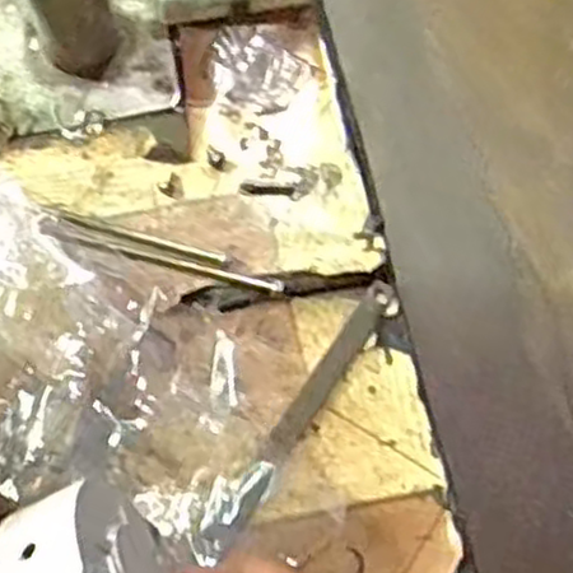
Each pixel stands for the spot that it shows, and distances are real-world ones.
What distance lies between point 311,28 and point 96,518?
35.6 centimetres

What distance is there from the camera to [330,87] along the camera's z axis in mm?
579

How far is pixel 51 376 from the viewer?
1.644 ft

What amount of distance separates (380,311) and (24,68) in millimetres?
272

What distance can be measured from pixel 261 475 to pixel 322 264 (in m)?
0.130

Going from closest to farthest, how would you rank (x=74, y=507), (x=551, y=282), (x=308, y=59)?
(x=74, y=507)
(x=308, y=59)
(x=551, y=282)

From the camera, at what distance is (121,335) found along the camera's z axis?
51.8cm

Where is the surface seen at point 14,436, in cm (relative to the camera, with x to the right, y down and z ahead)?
(-14.9, 8.2, 49.2)

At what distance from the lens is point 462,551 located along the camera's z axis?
0.527 meters

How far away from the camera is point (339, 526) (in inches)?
20.79

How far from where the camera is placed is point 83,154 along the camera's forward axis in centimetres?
55.1

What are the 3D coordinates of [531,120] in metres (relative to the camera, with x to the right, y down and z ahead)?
(0.444, -0.308, 1.710)

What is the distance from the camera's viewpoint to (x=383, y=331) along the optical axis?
0.560m

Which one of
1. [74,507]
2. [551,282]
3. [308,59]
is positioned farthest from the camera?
[551,282]

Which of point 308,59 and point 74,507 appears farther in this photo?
point 308,59

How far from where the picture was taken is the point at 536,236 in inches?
63.01

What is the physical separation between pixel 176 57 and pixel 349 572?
323mm

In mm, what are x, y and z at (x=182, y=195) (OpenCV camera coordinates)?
(-65, -56, 554)

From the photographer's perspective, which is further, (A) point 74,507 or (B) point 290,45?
(B) point 290,45

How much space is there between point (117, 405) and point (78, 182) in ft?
0.456

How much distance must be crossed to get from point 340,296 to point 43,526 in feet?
0.845

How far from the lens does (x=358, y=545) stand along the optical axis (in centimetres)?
52.9
